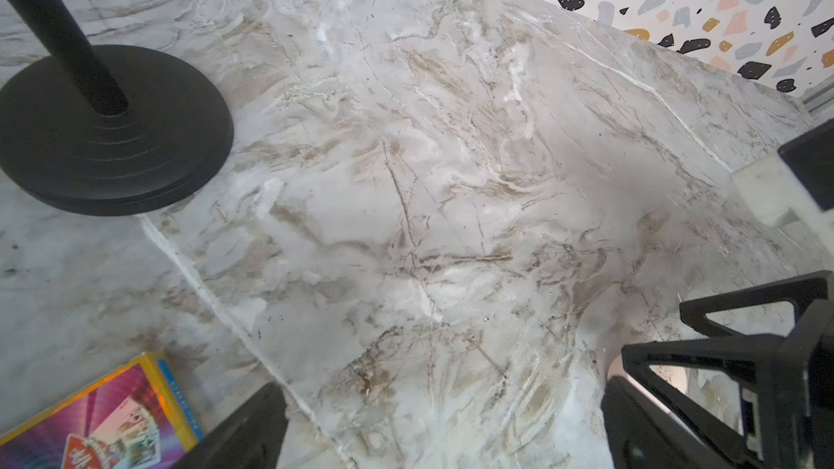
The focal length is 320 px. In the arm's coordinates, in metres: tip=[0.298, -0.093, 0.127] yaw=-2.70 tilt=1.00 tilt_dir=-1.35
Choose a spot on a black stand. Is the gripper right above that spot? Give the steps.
Black stand: pixel (109, 124)
Spot straight below the gripper: (375, 407)
Error right in the image: about -0.174 m
Error up in the image: about 0.140 m
Image right, in the arm's axes = (cos(yaw), sin(yaw)) = (cos(-2.70), sin(-2.70)) = (-0.904, -0.427)
Image up, in the arm's axes = (-sin(yaw), cos(yaw)) = (0.427, -0.904)
Move = error right * image right + error up * image up = -0.174 * (-0.904, -0.427) + 0.140 * (0.427, -0.904) = (0.217, -0.052) m
New position = tip + move = (0.298, -0.093) + (0.217, -0.052) = (0.515, -0.145) m
Distance to move = sqrt(0.217^2 + (-0.052)^2) = 0.223 m
Lined up (within 0.02 m)? 0.223 >= 0.02, so no
